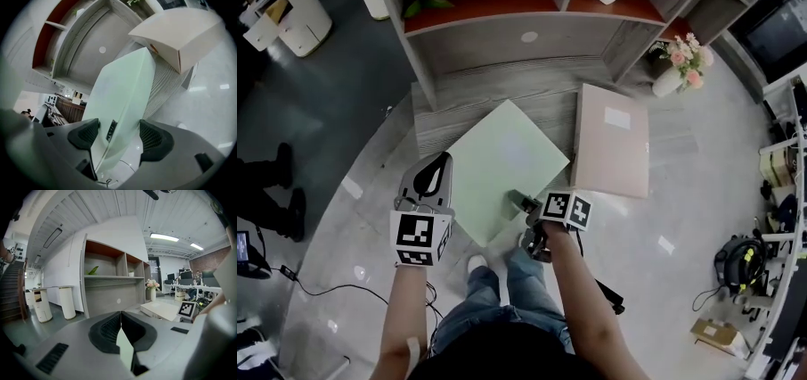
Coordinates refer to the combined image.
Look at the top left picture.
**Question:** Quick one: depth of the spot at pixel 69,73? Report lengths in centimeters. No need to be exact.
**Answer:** 35

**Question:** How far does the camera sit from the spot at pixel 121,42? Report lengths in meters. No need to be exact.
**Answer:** 0.35

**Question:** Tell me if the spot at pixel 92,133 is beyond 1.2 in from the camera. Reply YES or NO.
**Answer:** YES

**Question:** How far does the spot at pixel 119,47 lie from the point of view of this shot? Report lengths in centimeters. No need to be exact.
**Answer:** 37

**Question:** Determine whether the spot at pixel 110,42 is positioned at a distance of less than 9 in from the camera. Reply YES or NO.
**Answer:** NO

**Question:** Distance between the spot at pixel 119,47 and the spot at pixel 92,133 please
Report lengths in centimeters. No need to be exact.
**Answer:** 52

